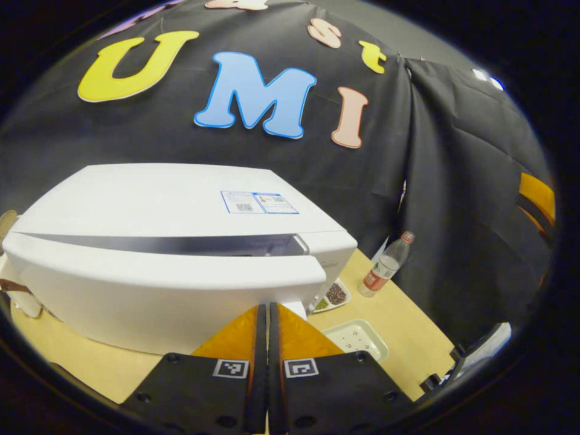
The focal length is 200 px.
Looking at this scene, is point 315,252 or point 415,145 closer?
point 315,252

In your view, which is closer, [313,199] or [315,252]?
[315,252]

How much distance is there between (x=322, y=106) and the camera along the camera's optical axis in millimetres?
564

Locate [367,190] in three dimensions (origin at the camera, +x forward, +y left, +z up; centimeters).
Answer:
(82.6, -35.4, 13.9)

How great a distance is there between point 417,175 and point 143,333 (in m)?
0.971

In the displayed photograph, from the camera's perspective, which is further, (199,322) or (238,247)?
(238,247)

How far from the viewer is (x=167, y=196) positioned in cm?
18.4

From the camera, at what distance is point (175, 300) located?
0.098 metres

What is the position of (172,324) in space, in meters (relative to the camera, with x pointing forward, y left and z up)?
(0.111, 0.092, -0.099)

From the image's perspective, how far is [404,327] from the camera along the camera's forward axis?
365mm

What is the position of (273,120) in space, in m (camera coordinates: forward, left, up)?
(0.525, 0.043, 0.340)

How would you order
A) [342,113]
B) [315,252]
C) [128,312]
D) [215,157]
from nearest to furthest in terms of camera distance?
[128,312] < [315,252] < [215,157] < [342,113]

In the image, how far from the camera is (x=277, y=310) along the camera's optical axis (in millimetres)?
121

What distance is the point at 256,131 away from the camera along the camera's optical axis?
0.523 metres

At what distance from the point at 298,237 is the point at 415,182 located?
0.775 m

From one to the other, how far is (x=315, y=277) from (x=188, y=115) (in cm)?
53.3

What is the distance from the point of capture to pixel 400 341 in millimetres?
321

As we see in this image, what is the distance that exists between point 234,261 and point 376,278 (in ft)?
1.413

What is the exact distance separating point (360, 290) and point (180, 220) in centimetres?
48.9

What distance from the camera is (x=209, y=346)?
0.073m

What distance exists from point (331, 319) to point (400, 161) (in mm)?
793

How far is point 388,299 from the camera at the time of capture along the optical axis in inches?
18.38

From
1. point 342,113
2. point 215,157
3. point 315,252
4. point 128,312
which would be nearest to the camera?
point 128,312
